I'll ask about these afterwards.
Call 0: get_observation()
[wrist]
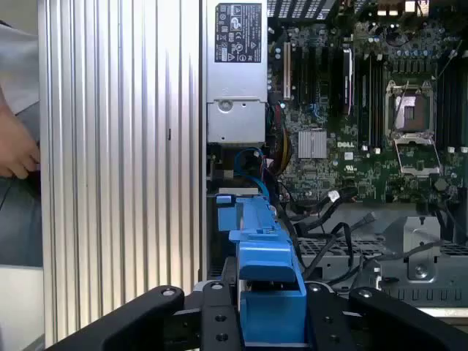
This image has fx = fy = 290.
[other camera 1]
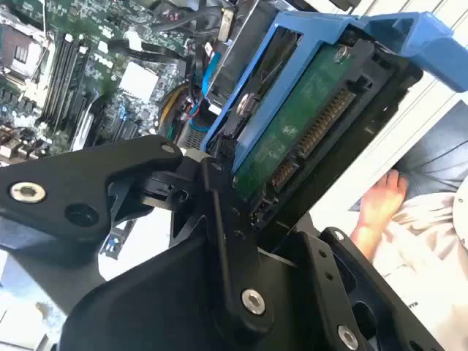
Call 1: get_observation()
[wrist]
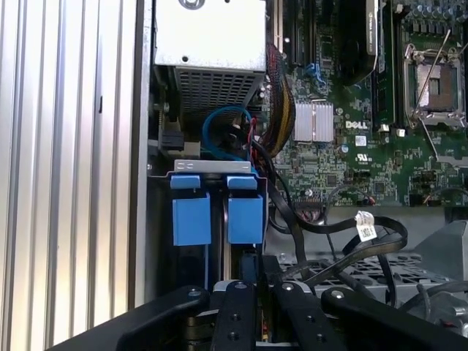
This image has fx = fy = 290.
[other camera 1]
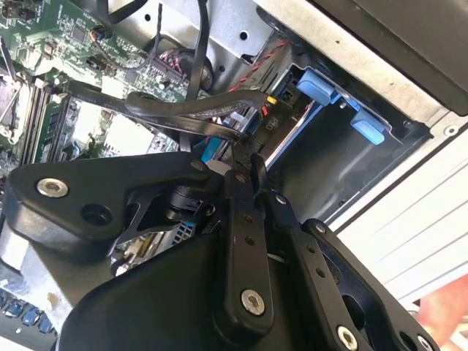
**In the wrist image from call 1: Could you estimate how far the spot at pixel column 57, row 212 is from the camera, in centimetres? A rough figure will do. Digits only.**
30

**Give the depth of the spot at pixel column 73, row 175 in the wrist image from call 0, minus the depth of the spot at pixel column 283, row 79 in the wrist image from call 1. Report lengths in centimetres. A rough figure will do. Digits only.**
26

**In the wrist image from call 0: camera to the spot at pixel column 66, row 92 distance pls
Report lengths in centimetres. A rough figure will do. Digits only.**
48

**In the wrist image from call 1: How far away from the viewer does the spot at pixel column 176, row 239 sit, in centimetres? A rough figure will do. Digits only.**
16

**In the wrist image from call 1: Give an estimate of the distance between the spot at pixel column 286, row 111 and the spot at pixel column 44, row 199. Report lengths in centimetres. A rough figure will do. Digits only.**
26

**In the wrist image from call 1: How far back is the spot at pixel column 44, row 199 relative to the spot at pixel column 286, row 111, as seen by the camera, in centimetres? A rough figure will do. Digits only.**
7

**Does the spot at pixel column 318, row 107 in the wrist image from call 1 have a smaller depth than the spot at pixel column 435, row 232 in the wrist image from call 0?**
Yes

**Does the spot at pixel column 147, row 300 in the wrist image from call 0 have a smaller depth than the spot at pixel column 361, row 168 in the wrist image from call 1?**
Yes

